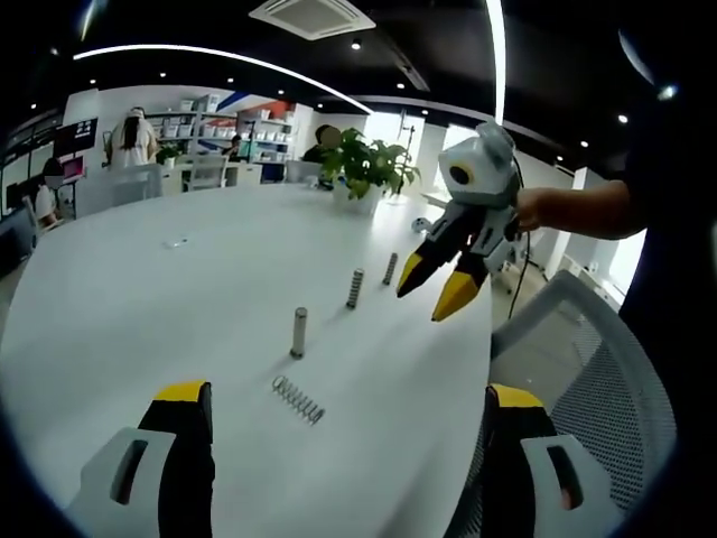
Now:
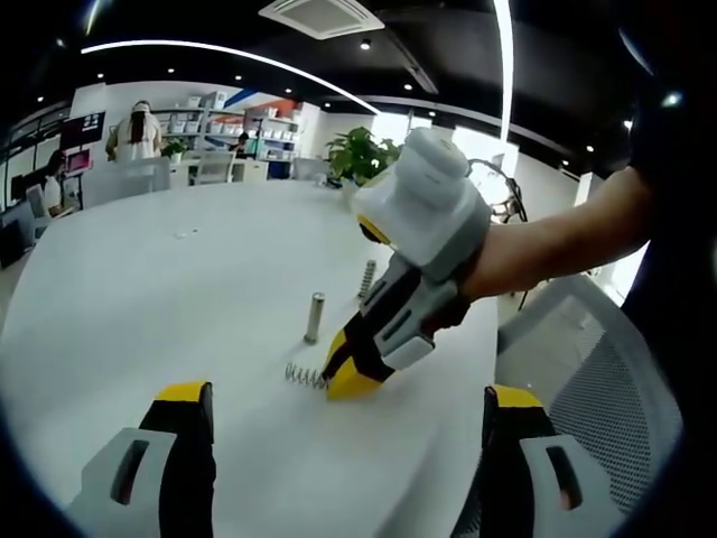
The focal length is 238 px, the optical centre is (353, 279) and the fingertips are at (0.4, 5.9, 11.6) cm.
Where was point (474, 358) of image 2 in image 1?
[468, 362]
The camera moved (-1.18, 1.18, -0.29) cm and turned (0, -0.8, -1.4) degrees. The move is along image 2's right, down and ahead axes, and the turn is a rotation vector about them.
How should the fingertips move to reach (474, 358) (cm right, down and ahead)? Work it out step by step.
Match in image 1: (468, 362)
Lens distortion: too large to triangulate
Depth ≈ 27.0 cm
Right of the camera ≈ 15.8 cm
Down from the camera ≈ 10.3 cm
From the fingertips = (right, down, depth) − fingertips = (15.8, 10.3, 27.0) − (0.4, 5.9, 11.6) = (15.4, 4.4, 15.4) cm
Is that point where the fingertips would close? no
